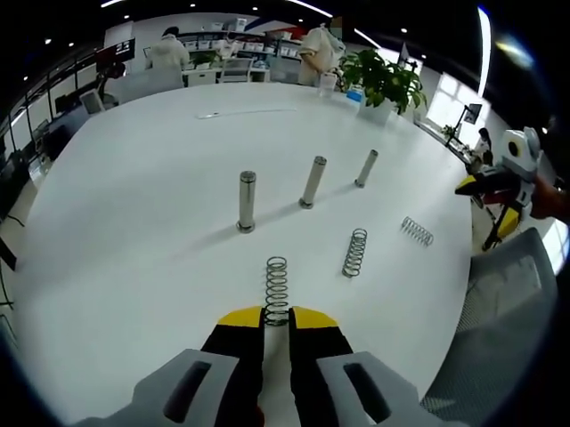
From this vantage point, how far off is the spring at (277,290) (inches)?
5.4 in
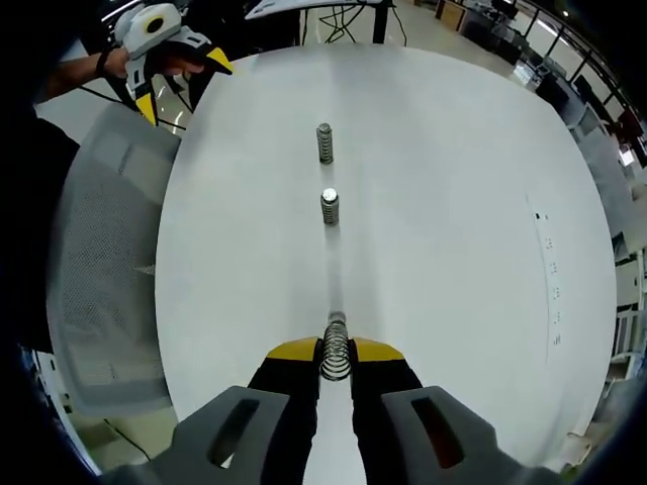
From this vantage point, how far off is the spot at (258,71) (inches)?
12.3 in
